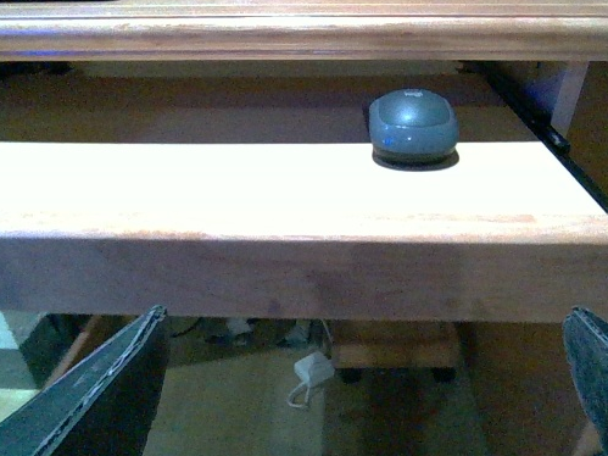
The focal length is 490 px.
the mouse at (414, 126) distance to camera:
0.284 m
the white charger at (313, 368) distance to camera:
1.019 m
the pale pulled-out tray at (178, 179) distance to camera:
0.294 m
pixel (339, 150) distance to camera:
0.315 m
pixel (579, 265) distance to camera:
0.192 m
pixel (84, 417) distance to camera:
0.073 m
